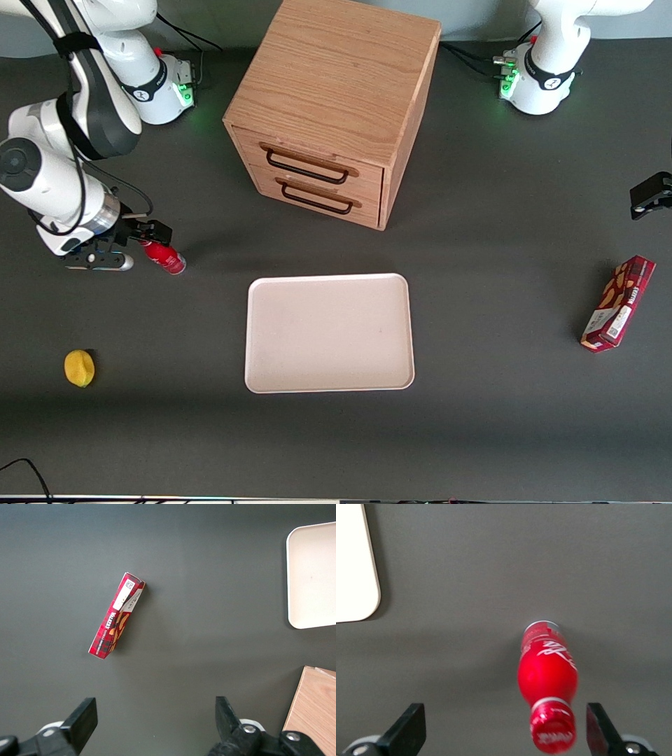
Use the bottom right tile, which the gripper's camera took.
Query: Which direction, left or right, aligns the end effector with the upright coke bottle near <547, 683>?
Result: right
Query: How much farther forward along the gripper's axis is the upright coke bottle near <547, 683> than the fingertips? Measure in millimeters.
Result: 29
